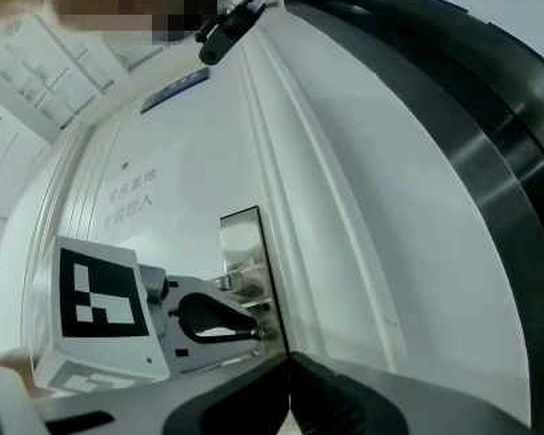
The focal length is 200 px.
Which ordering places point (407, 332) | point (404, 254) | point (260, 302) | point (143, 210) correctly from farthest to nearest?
point (143, 210) > point (260, 302) > point (404, 254) > point (407, 332)

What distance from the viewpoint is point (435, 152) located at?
0.889 ft

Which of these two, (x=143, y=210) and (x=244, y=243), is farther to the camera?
(x=143, y=210)

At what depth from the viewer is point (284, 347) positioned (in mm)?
220

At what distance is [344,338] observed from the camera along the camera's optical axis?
0.585 ft

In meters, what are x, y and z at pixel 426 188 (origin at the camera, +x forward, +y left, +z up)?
(0.248, -0.220, 0.050)

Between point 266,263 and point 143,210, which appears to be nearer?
point 266,263

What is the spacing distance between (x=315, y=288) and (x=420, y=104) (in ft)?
1.230

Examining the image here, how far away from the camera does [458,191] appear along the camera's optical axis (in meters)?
0.232

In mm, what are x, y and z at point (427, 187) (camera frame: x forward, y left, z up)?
(248, -222, 52)

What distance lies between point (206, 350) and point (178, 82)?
918mm

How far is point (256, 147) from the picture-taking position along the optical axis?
1.196 ft

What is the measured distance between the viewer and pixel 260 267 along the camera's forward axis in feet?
0.921

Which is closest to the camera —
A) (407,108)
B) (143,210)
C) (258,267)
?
(258,267)

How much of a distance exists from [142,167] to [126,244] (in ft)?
0.728

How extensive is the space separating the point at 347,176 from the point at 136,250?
0.418 metres

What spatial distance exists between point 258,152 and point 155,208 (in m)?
0.248

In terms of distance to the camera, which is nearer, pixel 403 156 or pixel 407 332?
pixel 407 332

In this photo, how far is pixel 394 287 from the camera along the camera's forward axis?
0.662ft

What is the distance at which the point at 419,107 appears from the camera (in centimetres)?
30.3

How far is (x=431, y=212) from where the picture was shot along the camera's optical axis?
230 mm

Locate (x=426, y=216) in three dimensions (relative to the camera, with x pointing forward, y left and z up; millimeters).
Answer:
(230, -206, 9)

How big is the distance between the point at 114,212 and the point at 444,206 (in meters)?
0.682
